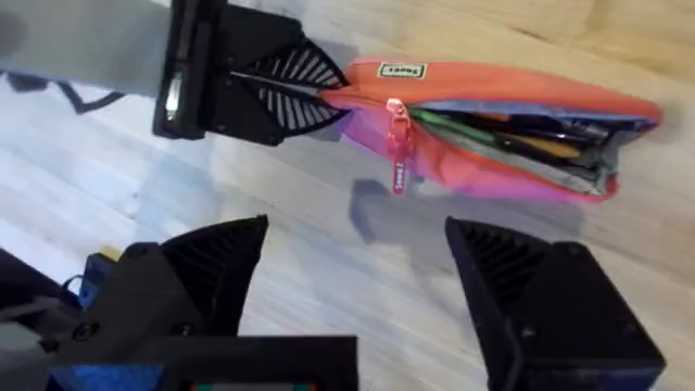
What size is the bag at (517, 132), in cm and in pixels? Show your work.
Real size ≈ 21.5 cm
Endpoints: (346, 122), (633, 139)
Size in the image = √((633 − 346)² + (139 − 122)²) = 288 px
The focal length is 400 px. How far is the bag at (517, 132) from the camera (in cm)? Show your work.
Distance from the camera = focal length × real size ÷ size in the image = 400 × 21.5 ÷ 288 = 29.9 cm
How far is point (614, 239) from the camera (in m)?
0.319
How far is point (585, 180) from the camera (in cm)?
27.0
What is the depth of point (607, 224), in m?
0.319
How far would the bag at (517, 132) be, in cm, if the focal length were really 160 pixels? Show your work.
Distance from the camera = focal length × real size ÷ size in the image = 160 × 21.5 ÷ 288 = 11.9 cm
